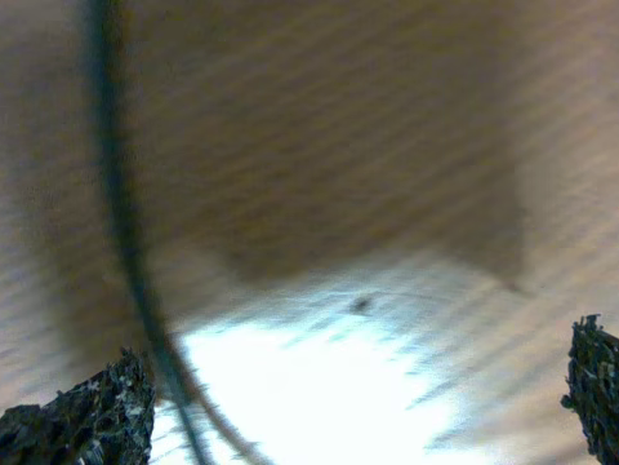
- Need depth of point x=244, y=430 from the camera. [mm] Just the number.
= 114
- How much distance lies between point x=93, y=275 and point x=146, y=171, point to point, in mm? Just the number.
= 27
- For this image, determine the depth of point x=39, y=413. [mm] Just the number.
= 73
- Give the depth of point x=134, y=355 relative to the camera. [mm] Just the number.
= 94
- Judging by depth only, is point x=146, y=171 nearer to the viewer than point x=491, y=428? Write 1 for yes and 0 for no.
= 1
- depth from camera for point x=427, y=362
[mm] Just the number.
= 116
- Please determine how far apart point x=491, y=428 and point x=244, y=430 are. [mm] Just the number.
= 75
